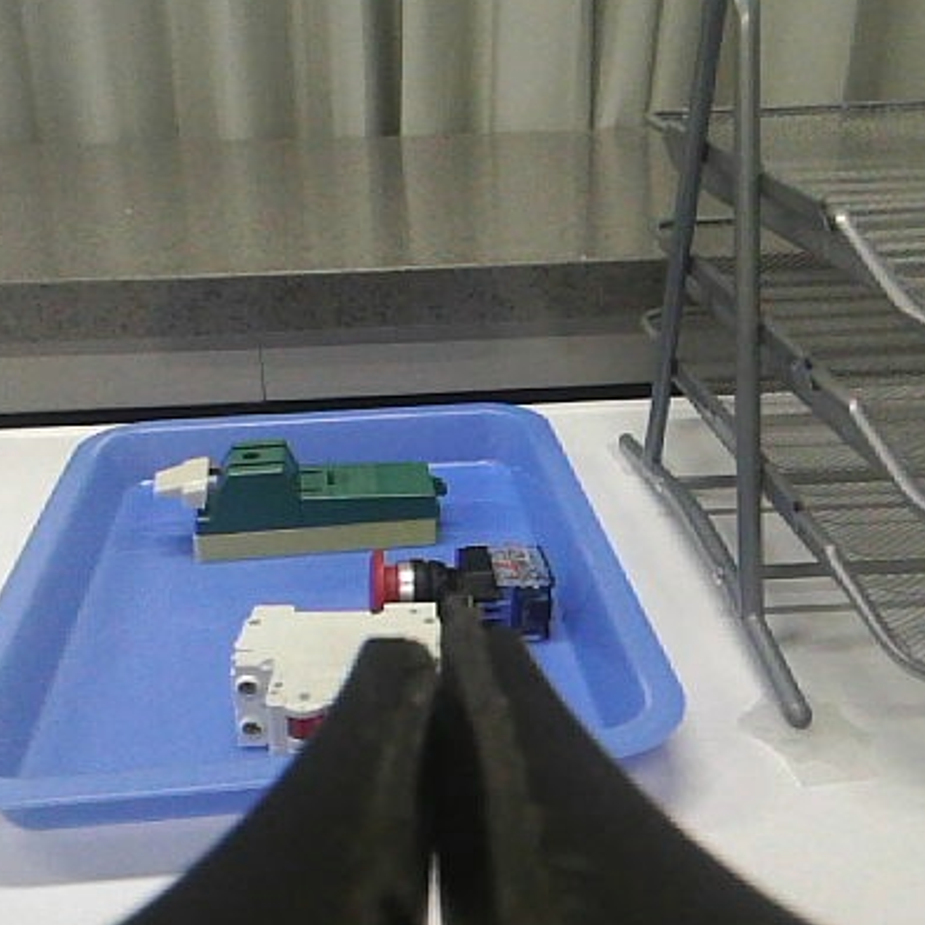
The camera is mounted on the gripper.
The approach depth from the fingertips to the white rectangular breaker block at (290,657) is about 0.27 m.
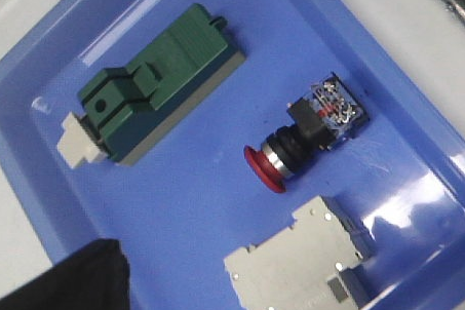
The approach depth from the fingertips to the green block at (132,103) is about 0.21 m.
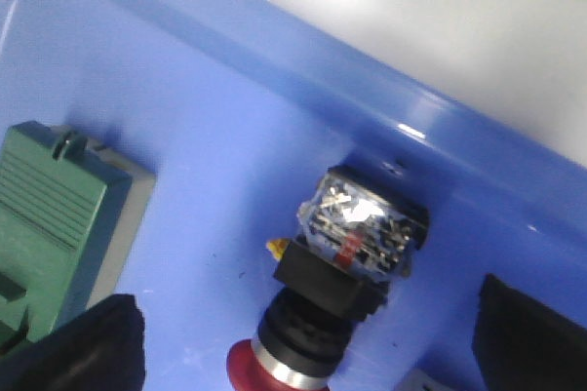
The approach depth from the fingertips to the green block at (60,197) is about 0.04 m.
